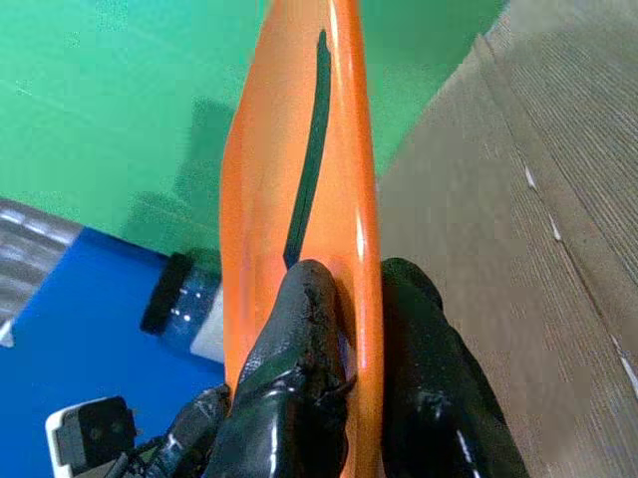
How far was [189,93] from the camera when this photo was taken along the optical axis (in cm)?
37.5

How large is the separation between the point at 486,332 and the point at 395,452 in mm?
143

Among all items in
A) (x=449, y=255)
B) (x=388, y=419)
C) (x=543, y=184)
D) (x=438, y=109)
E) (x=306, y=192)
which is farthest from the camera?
(x=438, y=109)

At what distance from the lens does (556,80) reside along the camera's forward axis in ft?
0.697

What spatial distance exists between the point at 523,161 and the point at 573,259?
0.072 m

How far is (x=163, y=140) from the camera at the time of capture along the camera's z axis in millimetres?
418

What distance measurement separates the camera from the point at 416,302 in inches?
2.90

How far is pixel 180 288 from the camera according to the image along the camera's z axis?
0.481 m

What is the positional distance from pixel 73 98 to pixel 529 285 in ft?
1.409

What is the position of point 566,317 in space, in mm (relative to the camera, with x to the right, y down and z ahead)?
(93, 31, 151)

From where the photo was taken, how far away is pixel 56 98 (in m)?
0.397

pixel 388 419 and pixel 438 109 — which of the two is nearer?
pixel 388 419

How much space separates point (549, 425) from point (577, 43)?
0.189 meters

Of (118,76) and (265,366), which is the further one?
(118,76)

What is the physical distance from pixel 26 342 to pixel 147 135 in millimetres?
275

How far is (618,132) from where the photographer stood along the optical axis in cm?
16.3

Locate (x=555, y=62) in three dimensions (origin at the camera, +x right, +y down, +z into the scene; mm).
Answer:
(129, -95, 220)

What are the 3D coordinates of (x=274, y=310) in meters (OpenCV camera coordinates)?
(-0.009, 0.015, 0.079)

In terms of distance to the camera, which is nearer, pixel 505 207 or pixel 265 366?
pixel 265 366

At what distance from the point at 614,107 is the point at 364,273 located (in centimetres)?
16.9

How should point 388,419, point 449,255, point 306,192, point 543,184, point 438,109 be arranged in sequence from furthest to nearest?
point 438,109 → point 449,255 → point 543,184 → point 306,192 → point 388,419

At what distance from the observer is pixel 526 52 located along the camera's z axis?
0.821 feet

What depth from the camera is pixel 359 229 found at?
68mm
